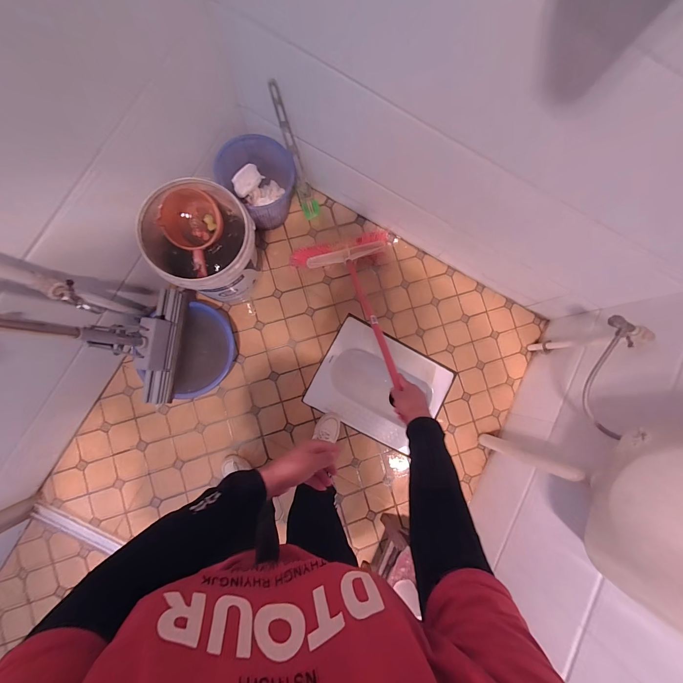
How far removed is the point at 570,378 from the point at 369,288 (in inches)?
32.21

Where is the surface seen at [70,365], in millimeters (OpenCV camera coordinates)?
(-849, 76, 935)

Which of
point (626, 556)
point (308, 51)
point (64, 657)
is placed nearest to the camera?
point (64, 657)

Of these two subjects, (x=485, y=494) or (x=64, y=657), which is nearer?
(x=64, y=657)

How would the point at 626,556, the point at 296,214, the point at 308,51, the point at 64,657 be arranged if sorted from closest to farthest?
the point at 64,657 → the point at 626,556 → the point at 308,51 → the point at 296,214

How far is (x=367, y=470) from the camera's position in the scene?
1220 millimetres

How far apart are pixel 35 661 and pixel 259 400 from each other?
3.313 feet

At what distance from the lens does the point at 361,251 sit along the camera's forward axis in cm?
119.3

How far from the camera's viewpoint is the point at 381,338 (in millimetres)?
799

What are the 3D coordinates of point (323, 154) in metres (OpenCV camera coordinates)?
(-0.068, -0.696, 1.107)

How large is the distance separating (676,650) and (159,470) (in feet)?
4.70

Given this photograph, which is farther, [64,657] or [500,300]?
[500,300]

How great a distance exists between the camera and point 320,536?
0.79m

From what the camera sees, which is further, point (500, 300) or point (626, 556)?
point (500, 300)

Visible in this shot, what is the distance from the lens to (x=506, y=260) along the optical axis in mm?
1181

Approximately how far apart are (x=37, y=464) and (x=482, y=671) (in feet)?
4.59

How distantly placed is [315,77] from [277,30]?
145 millimetres

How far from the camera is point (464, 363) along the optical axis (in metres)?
1.31

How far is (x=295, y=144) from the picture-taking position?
1.08m

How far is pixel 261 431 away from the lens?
1.18 m

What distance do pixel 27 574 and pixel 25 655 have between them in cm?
150.9

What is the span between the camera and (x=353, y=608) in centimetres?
25.1

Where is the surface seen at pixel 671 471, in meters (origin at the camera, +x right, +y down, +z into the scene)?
(0.650, 0.256, 0.588)
